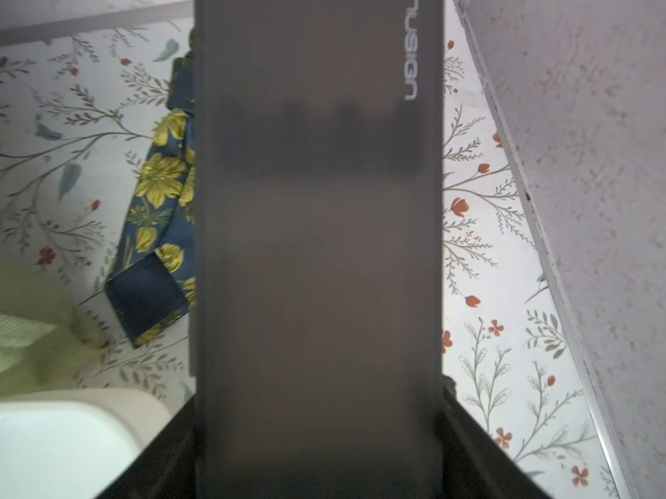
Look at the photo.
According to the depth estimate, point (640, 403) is ten inches from the camera.
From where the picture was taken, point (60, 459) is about seven inches away.
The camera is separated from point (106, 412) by six inches.
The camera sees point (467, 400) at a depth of nine inches.
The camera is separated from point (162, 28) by ten inches.
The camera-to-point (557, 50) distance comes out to ten inches.
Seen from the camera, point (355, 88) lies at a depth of three inches.
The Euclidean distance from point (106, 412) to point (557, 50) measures sixteen inches.
